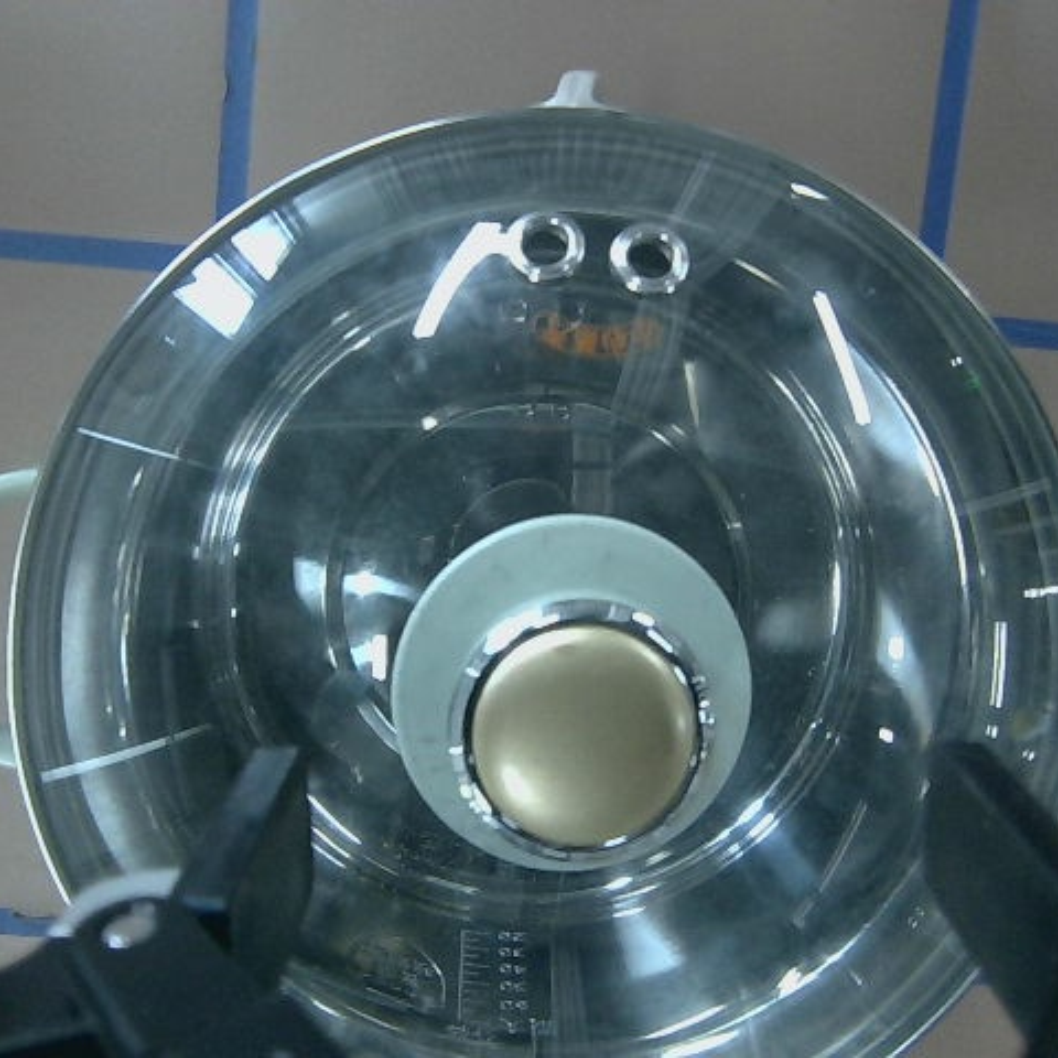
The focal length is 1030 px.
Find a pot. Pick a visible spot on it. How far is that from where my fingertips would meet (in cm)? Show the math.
Where the fingertips would meet: pixel (614, 775), depth ~ 15.9 cm
Pot: pixel (554, 567), depth ~ 18.2 cm
Forward = object depth - fingertip depth = 18.2 - 15.9 = 2.3 cm
Right of the fingertips ~ -0.9 cm
Down from the fingertips ~ -3.1 cm
Straight-line distance = sqrt(forward**2 + right**2 + down**2) = sqrt(2.3**2 + (-0.9)**2 + (-3.1)**2) = 4.0 cm
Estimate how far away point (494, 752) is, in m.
0.170
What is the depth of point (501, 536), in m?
0.187
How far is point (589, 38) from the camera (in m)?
0.340
